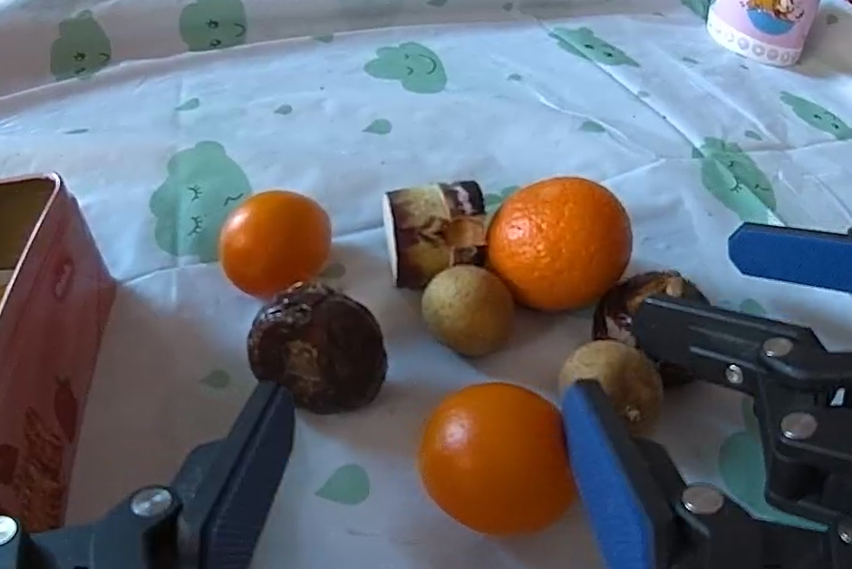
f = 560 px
To head to the round brown fruit near x=469, y=309, should the orange near x=494, y=468 move down or up in the image?
Up.
Does the round brown fruit near x=469, y=309 measure narrower than 5 cm?
Yes.
